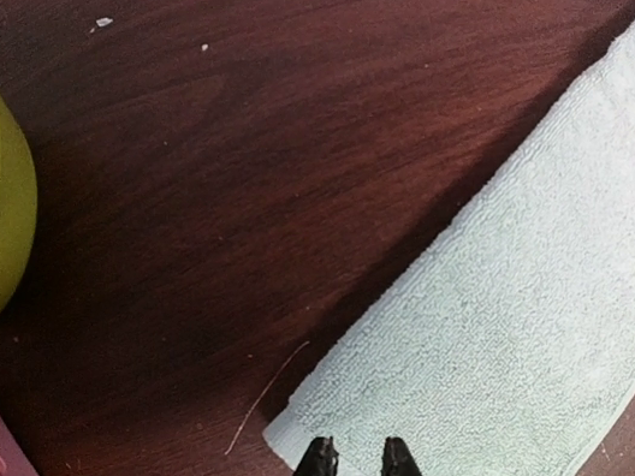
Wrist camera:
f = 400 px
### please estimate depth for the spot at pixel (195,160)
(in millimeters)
approx. 147 millimeters

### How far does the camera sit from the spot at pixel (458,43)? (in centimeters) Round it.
approx. 16 centimeters

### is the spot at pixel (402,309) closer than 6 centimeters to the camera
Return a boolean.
false

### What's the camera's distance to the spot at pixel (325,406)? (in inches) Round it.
approx. 5 inches

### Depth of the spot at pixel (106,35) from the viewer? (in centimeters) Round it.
approx. 15 centimeters

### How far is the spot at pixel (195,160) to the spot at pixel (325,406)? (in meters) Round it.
approx. 0.10 meters

